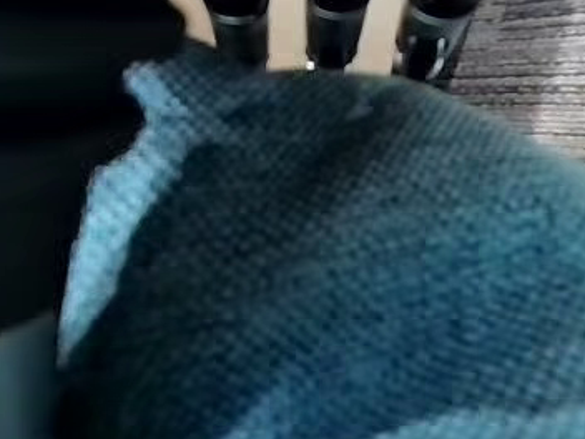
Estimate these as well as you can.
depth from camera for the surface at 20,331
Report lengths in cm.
about 6.1 cm
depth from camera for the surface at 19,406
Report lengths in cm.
about 6.4 cm
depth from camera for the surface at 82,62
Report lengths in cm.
about 5.3 cm
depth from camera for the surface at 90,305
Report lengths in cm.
about 7.6 cm
